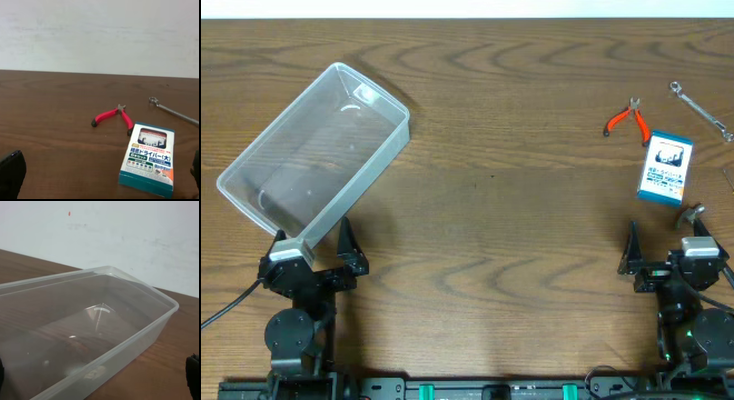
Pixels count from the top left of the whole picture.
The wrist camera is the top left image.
Tell me the gap between the fingertips and the box at [148, 157]. Give it in inches. Leave out the unit.
8.2
